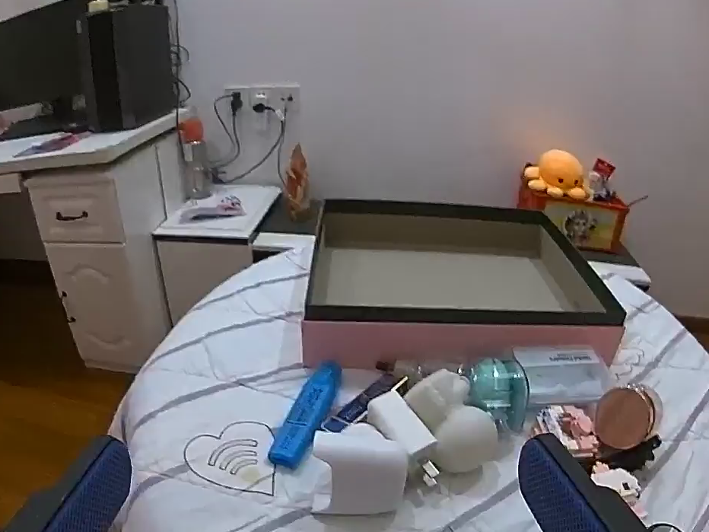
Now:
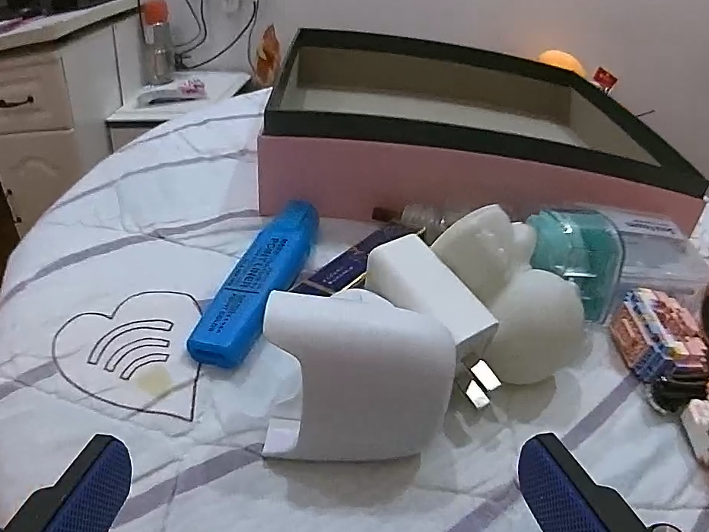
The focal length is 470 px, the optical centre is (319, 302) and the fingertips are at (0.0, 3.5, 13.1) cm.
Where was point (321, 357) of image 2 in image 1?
[340, 463]
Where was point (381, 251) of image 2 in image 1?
[375, 402]
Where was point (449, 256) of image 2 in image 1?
[413, 404]
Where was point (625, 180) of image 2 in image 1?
[557, 326]
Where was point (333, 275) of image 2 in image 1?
[349, 412]
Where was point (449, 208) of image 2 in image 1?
[424, 361]
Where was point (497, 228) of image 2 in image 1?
[441, 386]
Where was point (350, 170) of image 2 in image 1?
[361, 340]
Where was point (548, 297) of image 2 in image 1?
[471, 424]
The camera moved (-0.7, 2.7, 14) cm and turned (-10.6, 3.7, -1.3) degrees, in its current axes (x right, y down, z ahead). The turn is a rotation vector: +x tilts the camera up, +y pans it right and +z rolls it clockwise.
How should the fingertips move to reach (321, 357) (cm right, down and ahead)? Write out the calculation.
Match in image 1: (340, 463)
Lens distortion: small
With the camera's turn undone = (340, 463) rotated by (10.6, -3.7, 1.3) degrees = (307, 371)
Shift in x = 307 - 321 = -14 px
Pixels from centre = 307 - 319 = -12 px
Depth = (focal length · move right - pixels from centre · move ahead) / shift = (470 · (-0.7) - (-12) · 14) / (-14) = (-329 - (-168)) / (-14) = -161 / (-14) = 11.5 cm
Right of the camera = (x - centre x) · depth / focal length = (321 - 319) · 11.5 / 470 = 0.0 cm
Down from the camera = (y - centre y) · depth / focal length = (357 - 302) · 11.5 / 470 = 1.3 cm
Offset = (right, down, depth) - fingertips = (0.0, 1.3, 11.5) - (0.0, 3.5, 13.1) = (0.0, -2.2, -1.6) cm
Is that point where the fingertips would close? no
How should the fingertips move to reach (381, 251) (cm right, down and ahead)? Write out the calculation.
Match in image 1: (375, 402)
Lens distortion: small
With the camera's turn undone = (375, 402) rotated by (10.6, -3.7, 1.3) degrees = (342, 314)
Shift in y = 314 - 251 = 63 px
Pixels from centre = 314 - 302 = 12 px
Depth = (focal length · move down - pixels from centre · move ahead) / shift = (470 · 2.7 - 12 · 14) / 63 = (1269 - 168) / 63 = 1101 / 63 = 17.5 cm
Right of the camera = (x - centre x) · depth / focal length = (381 - 319) · 17.5 / 470 = 2.3 cm
Down from the camera = (y - centre y) · depth / focal length = (251 - 302) · 17.5 / 470 = -1.9 cm
Offset = (right, down, depth) - fingertips = (2.3, -1.9, 17.5) - (0.0, 3.5, 13.1) = (2.3, -5.4, 4.4) cm
Is that point where the fingertips would close? no
